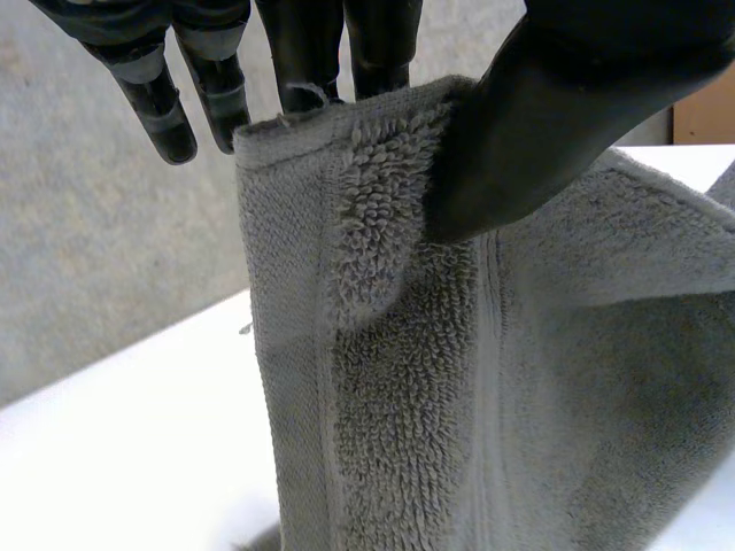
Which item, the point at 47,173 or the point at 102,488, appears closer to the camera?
the point at 102,488

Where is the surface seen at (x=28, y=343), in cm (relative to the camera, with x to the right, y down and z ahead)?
(-47.2, 9.0, 61.9)

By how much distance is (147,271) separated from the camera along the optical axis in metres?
0.68

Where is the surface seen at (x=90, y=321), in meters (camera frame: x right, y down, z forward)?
(-0.407, 0.062, 0.653)

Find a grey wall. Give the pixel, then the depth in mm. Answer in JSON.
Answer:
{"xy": [92, 253], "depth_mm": 636}

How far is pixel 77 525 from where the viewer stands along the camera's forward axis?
1.221 ft

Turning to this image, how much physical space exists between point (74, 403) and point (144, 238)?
24.4 centimetres

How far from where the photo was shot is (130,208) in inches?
25.54

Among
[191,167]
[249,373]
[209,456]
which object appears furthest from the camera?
[191,167]

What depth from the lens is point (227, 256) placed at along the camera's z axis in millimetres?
737

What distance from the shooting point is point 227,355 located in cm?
56.7

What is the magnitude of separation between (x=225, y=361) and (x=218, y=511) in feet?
0.78

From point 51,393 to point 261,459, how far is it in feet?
1.39

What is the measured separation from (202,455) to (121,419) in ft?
0.54

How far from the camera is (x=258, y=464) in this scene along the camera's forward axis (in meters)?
0.37

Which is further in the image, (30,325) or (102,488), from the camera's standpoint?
(30,325)

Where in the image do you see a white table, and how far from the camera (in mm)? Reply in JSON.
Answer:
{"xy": [128, 458], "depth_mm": 433}

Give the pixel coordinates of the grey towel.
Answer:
[403,401]

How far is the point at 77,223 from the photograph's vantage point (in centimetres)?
61.9

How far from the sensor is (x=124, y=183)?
25.09 inches
